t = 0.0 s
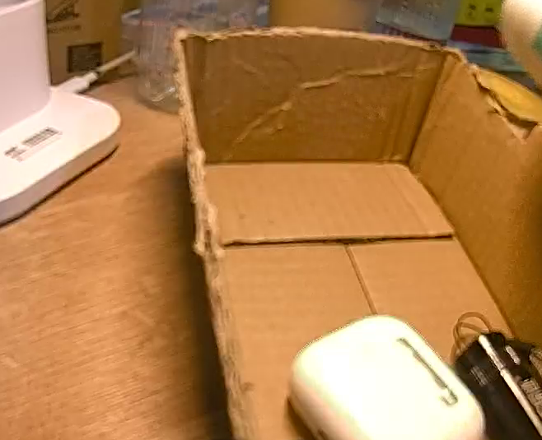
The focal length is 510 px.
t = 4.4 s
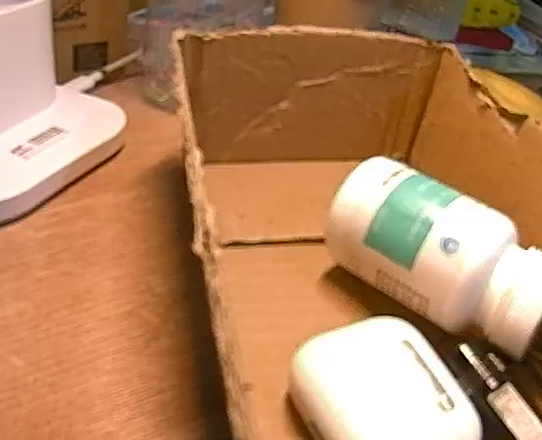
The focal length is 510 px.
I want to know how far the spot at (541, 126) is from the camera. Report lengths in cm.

Around 17.0 centimetres.

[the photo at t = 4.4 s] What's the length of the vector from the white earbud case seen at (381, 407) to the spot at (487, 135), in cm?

Around 12.9 centimetres.

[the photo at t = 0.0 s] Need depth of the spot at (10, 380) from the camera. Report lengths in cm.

Around 13.0 centimetres.

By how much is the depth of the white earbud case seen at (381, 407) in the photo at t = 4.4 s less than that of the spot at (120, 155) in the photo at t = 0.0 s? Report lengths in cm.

11.0 centimetres.

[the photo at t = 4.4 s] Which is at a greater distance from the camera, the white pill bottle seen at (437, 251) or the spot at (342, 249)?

The spot at (342, 249).

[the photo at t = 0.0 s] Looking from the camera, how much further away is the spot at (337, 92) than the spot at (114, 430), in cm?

Around 9.5 centimetres.

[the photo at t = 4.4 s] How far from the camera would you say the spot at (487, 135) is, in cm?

Around 19.6 centimetres.

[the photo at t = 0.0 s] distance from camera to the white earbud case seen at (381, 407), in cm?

Around 11.9 centimetres.

